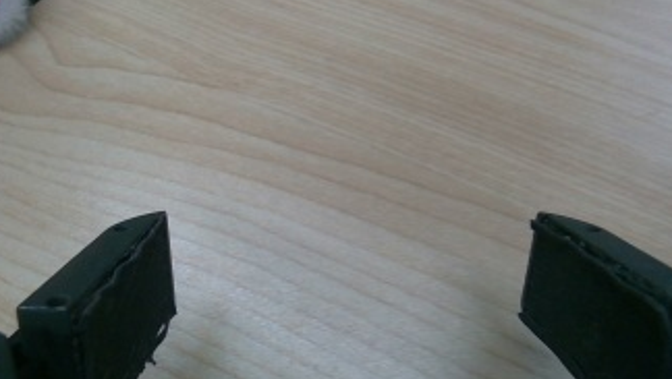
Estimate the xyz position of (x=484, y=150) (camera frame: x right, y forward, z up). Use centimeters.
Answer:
(4.4, 13.7, 1.2)

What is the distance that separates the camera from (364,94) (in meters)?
0.15

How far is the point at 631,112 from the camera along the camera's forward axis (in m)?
0.14

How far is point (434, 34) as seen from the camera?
16.2 cm

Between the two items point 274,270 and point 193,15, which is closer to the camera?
point 274,270

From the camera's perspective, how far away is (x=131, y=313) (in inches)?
2.82

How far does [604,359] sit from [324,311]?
0.06 meters

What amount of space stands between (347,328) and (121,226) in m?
0.06

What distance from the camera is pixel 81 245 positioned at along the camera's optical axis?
11.9 centimetres

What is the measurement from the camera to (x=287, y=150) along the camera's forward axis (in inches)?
5.36

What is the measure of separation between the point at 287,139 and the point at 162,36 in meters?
0.07

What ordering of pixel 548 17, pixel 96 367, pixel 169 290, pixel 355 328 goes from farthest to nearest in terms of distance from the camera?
pixel 548 17, pixel 355 328, pixel 169 290, pixel 96 367

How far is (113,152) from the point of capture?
0.443 feet

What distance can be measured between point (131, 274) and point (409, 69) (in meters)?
0.11

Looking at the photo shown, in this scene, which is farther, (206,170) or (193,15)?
(193,15)

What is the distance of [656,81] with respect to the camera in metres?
0.15

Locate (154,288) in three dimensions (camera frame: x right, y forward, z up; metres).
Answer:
(-0.033, 0.081, -0.018)

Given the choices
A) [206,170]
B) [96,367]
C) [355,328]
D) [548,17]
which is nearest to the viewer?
[96,367]

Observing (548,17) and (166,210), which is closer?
(166,210)

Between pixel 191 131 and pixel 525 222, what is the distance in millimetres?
101

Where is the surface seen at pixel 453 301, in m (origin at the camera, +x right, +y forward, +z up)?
(0.029, 0.114, -0.028)

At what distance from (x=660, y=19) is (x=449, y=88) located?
8.3 centimetres

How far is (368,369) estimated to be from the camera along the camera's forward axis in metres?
0.10
